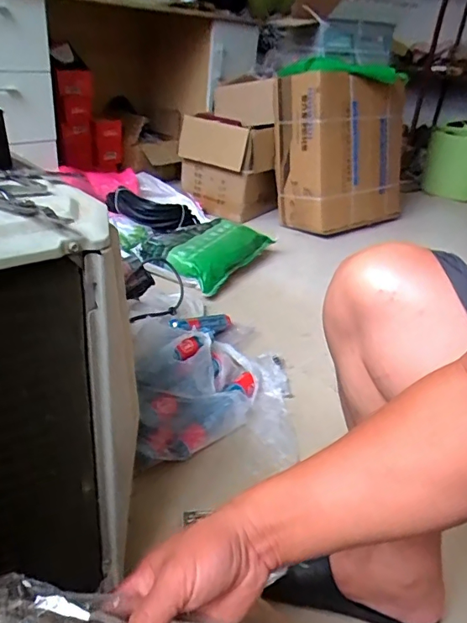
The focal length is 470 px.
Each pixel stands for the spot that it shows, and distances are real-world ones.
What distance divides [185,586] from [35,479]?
0.767ft

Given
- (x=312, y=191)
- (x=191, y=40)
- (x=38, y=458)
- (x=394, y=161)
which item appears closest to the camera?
(x=38, y=458)

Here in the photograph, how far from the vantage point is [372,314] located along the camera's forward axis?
0.46m

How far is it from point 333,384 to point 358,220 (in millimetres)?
1113

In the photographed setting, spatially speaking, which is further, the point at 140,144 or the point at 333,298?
the point at 140,144

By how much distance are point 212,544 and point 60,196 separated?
333 mm

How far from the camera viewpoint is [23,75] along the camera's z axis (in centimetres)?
161.3

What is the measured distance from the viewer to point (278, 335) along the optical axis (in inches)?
49.50

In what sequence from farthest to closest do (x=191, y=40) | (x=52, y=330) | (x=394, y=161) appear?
(x=191, y=40)
(x=394, y=161)
(x=52, y=330)

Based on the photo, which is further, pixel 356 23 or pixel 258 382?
pixel 356 23

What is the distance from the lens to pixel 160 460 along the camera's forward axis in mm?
852

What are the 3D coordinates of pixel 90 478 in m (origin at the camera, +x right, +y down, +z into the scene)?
(-0.161, 0.188, 0.534)

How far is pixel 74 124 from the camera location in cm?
221.3

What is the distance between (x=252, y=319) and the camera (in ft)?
4.32

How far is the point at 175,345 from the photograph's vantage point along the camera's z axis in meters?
0.96

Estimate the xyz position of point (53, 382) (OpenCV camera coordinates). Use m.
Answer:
(-0.175, 0.069, 0.461)

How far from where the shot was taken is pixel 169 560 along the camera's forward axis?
359 millimetres

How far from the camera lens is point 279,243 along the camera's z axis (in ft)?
5.86

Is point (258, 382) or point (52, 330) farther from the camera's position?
point (258, 382)

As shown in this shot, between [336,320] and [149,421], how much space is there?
469mm

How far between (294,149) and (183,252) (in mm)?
768

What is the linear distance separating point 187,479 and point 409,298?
1.850ft

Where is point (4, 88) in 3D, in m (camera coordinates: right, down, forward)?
(-0.767, -0.747, 1.587)
